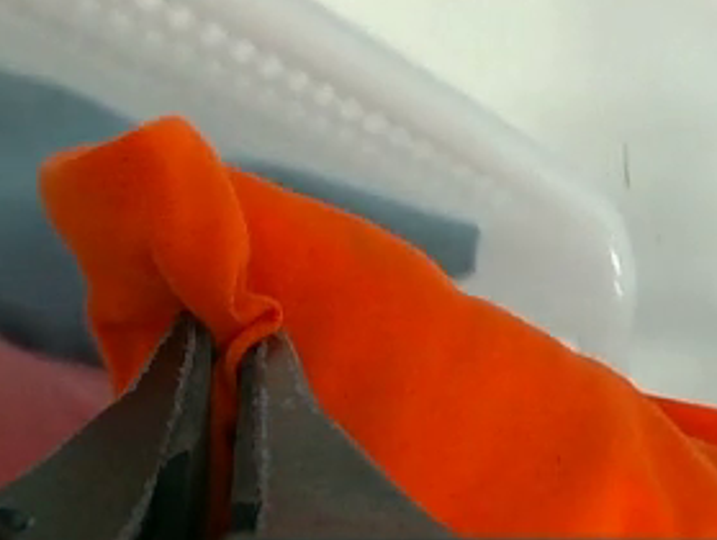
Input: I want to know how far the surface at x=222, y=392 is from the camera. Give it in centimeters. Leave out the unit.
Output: 11.5
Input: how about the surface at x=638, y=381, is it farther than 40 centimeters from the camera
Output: yes
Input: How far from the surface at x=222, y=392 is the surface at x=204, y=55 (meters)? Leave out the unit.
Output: 0.227
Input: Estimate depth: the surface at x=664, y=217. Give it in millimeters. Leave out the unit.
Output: 585
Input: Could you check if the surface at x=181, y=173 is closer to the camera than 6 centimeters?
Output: no
